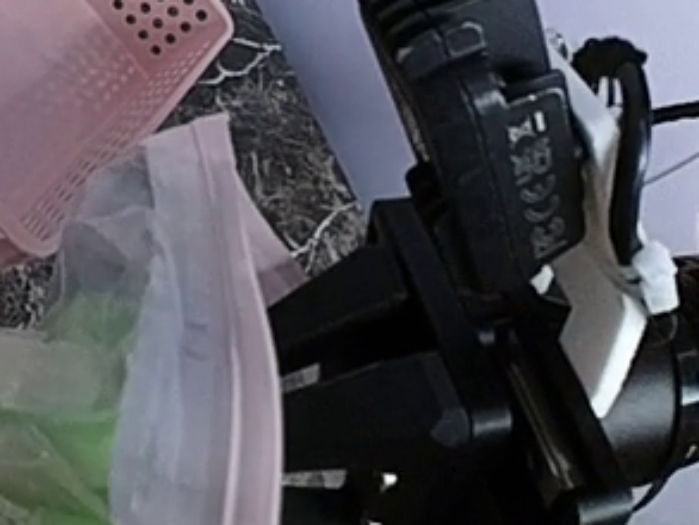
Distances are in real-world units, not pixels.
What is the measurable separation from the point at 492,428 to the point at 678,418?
5.5 cm

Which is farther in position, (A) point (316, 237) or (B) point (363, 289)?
(A) point (316, 237)

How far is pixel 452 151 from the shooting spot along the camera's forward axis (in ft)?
0.384

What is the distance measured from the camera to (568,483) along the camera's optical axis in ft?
0.496

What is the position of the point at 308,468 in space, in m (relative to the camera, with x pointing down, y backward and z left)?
(0.041, -0.161, 0.008)

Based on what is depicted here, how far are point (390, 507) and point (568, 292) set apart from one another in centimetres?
5.9

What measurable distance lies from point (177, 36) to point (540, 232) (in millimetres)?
491

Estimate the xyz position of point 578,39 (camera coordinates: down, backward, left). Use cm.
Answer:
(-21.0, -75.0, -22.4)

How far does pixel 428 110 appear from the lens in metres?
0.114

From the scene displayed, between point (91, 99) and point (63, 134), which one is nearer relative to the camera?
point (63, 134)

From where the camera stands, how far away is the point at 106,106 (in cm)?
53.9

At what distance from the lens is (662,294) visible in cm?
13.8

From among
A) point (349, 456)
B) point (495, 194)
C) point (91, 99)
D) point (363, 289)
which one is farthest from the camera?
point (91, 99)

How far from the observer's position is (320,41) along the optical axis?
2.820 feet

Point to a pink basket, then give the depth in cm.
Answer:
(20,141), 46.0 cm

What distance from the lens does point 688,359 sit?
18.3cm

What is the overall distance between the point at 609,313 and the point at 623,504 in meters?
0.037

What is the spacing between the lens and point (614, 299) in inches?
5.85
